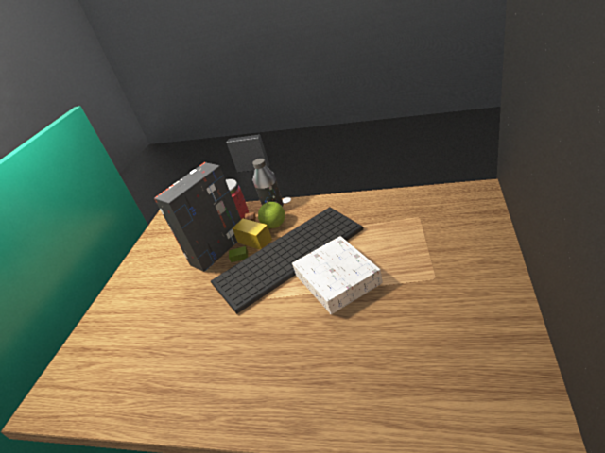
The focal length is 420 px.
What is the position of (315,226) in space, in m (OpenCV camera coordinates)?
(0.031, 0.001, 1.040)

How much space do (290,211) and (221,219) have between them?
0.663 ft

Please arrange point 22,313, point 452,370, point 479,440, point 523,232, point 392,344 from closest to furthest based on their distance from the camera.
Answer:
point 479,440, point 452,370, point 392,344, point 523,232, point 22,313

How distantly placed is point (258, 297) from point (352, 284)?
0.210 meters

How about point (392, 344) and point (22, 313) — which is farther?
point (22, 313)

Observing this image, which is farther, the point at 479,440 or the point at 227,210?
the point at 227,210

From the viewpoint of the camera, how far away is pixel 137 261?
112.7 centimetres

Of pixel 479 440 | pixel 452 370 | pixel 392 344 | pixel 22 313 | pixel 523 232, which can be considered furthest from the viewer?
pixel 22 313

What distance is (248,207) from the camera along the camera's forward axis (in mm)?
1216

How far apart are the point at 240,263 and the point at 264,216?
14.2 centimetres

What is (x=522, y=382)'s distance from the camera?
64.4cm

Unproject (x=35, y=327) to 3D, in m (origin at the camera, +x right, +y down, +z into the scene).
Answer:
(-0.611, 0.230, 0.969)

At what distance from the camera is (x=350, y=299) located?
2.757ft

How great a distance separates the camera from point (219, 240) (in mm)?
1044

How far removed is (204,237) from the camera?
3.294 feet

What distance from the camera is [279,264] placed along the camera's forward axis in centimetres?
96.5

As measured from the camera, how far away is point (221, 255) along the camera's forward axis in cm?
106.1

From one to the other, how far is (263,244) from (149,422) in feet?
1.501

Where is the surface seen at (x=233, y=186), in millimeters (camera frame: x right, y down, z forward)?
(-181, -106, 1117)

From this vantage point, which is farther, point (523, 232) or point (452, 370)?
point (523, 232)

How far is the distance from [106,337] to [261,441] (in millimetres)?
460

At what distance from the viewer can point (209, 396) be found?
75.0 cm

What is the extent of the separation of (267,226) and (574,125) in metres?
0.715
